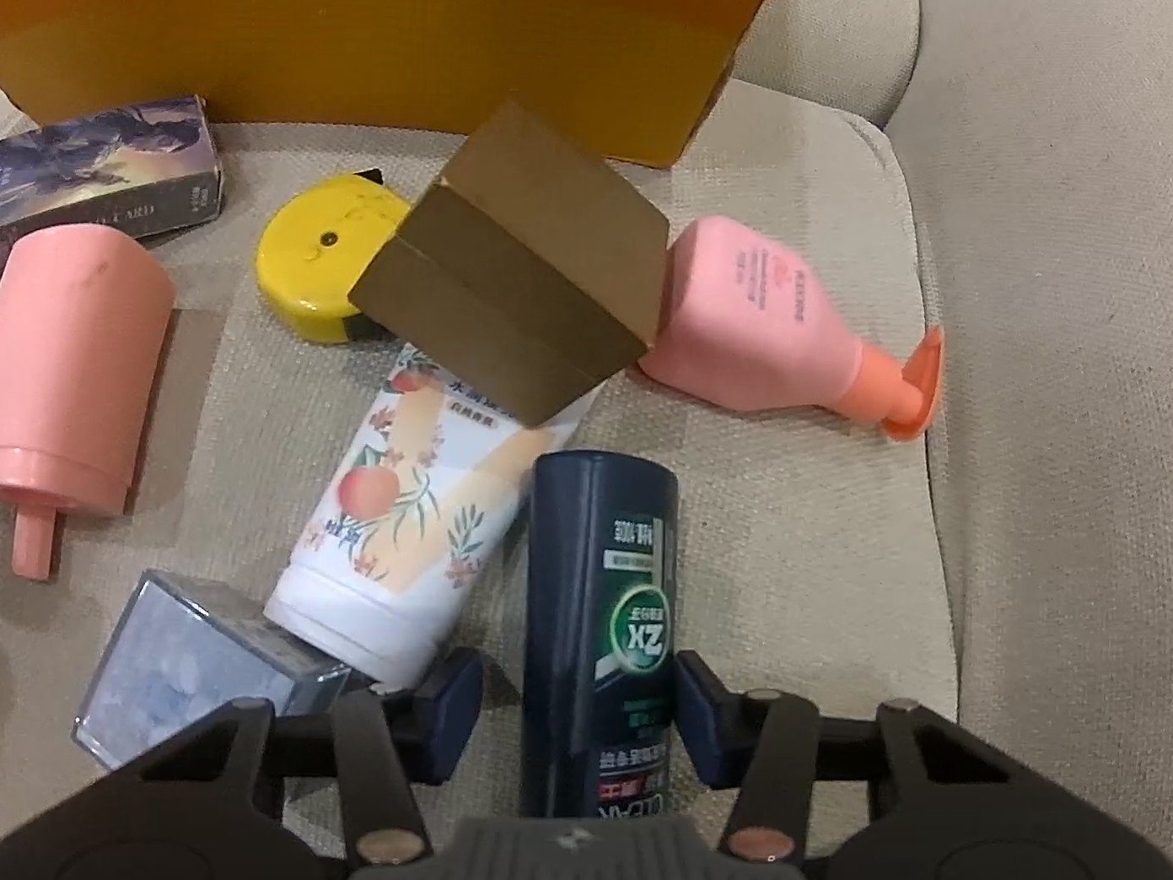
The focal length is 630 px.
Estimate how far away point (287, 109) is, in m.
0.18
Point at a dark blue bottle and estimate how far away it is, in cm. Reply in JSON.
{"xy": [599, 586], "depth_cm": 14.0}
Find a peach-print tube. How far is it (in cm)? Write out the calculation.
Pixel: (411, 527)
Edge pixels: (345, 452), (496, 546)
Apparent span = sqrt((496 - 345)**2 + (546 - 452)**2) = 178 px
True span ~ 4.4 cm
Depth = focal length * true span / apparent span = 630 * 4.4 / 178 = 15.6 cm
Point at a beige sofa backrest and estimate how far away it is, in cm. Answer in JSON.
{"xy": [1093, 283], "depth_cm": 16.8}
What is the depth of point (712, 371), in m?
0.17
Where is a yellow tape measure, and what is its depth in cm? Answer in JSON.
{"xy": [326, 257], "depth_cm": 15.7}
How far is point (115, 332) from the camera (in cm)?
12.6
